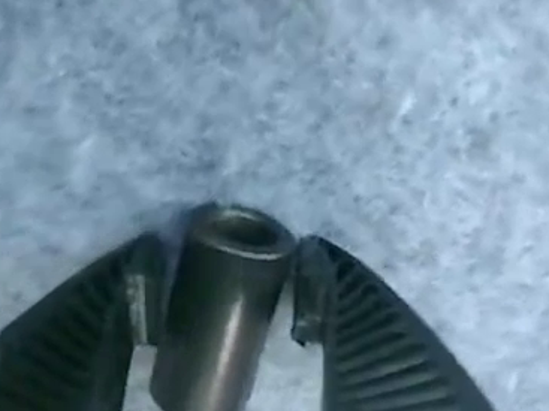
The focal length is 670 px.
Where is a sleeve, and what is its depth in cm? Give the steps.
Position in the image: (214, 337)
Endpoints: (169, 303), (268, 328)
Size in the image = √((268 - 169)² + (328 - 303)²) = 102 px
True size ≈ 1.7 cm
Depth = focal length · true size / size in the image = 670 · 1.7 / 102 = 11.2 cm
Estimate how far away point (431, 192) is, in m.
0.121
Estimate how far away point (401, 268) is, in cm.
12.6
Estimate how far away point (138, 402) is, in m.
0.136
